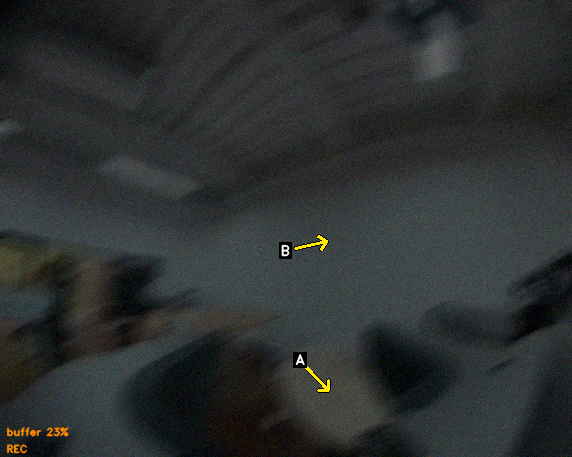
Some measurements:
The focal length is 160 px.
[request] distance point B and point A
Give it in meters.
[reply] 1.55 m.
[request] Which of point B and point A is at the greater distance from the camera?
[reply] Point B.
